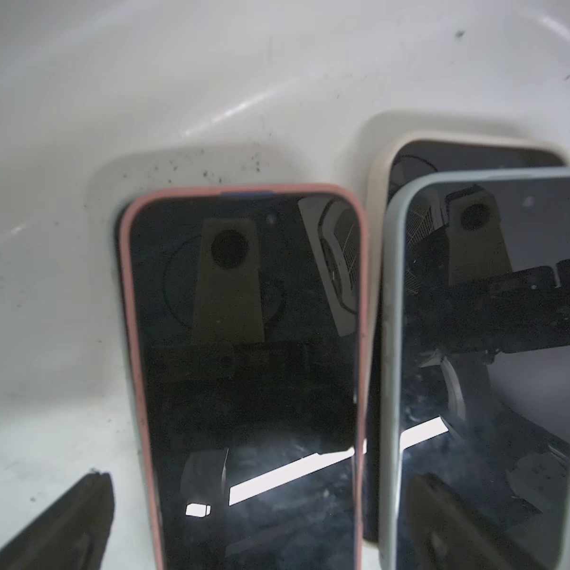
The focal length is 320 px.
what's the side-to-side gap from the fingers to the pink-cased phone at (x=242, y=369)
I need it in m. Number only. Positive means right.
=> -0.002
what's the side-to-side gap from the fingers to the cream-cased phone at (x=474, y=147)
I need it in m. Number only. Count right as positive.
=> 0.077
what's the side-to-side gap from the fingers to the blue-cased phone at (x=493, y=346)
I need it in m. Number only. Use signs: + is right.
=> 0.087
Distance from the jaw tips to the cream-cased phone at (x=474, y=147) along the approach axis? I need it in m. Number only.
=> 0.055
What forward distance along the gripper's axis separates the fingertips from the blue-cased phone at (x=493, y=346)? I need it in m. Number only.
=> 0.031
how far in front of the tool tip is the pink-cased phone at (x=242, y=369), along the approach
I need it in m. Number only.
=> 0.023
